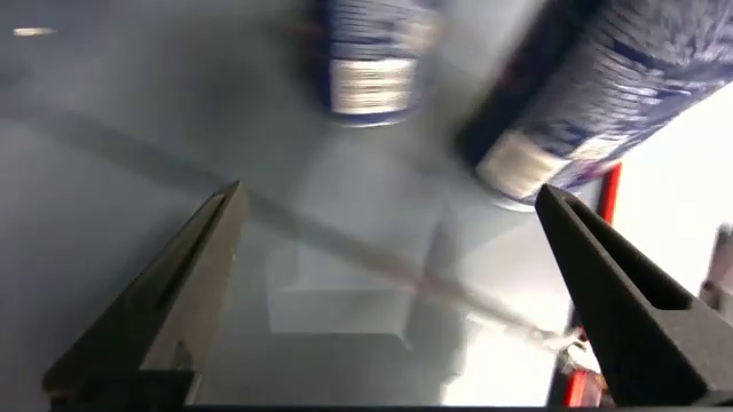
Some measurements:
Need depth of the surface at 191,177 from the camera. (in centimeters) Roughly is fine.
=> About 19 centimeters.
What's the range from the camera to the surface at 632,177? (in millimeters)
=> About 203 millimeters.
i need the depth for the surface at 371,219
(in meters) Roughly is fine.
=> 0.19 meters or so.
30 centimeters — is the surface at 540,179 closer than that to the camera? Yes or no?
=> yes
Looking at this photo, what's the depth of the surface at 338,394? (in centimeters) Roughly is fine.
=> 16 centimeters.
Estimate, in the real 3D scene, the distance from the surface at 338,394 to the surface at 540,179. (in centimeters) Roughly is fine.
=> It comes to 13 centimeters.
